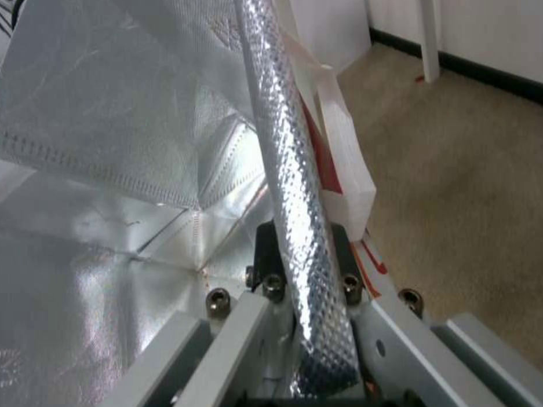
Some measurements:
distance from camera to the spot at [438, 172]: 88cm.
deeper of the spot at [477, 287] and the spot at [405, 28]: The spot at [405, 28].
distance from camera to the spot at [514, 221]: 70cm.
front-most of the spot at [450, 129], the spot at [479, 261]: The spot at [479, 261].
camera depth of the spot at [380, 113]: 115cm.
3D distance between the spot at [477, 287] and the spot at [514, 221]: 18cm.
